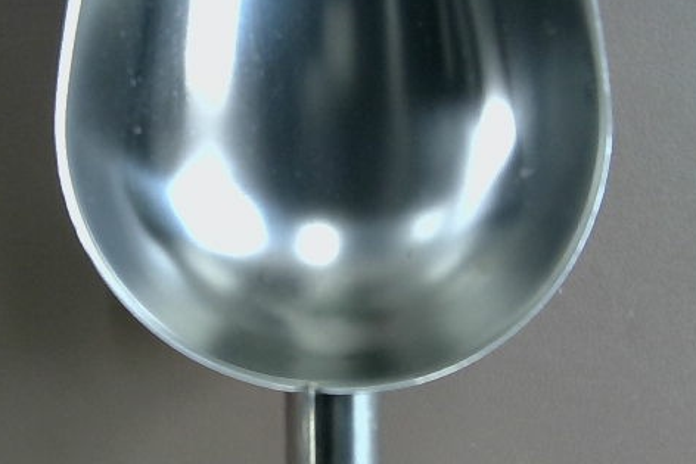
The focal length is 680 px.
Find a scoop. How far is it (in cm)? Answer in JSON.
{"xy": [332, 117], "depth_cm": 13.5}
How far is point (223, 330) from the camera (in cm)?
12.3
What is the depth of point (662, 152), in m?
0.171
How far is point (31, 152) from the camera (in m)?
0.176
